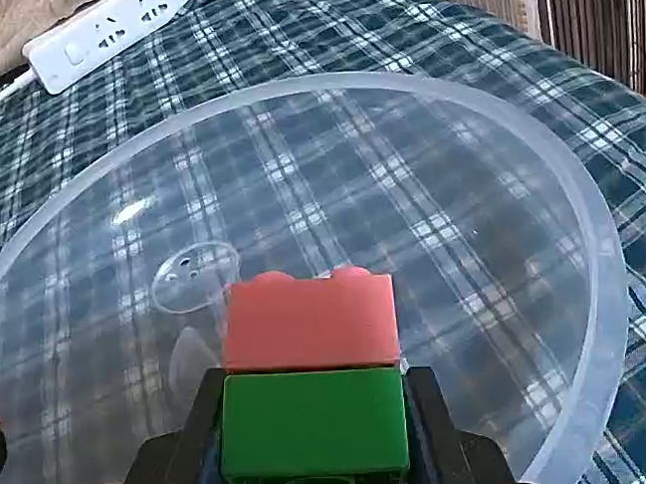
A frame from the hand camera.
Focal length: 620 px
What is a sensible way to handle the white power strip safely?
Keep it dry and avoid pulling it by its cord.

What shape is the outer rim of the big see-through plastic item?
Round and curved

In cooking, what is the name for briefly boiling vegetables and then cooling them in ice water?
Blanching

which one closer to camera, the item seen at (605, 243) or the pink block seen at (312, 323)?
The pink block is closer to the camera.

Tell me the distance between the camera and the green block seen at (317, 427). No need to be exact.
Depth: 10 centimetres.

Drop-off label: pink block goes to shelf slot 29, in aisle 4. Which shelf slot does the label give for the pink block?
The label gives shelf slot 29.

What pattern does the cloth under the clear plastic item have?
It has a plaid pattern of white lines on dark blue-green.

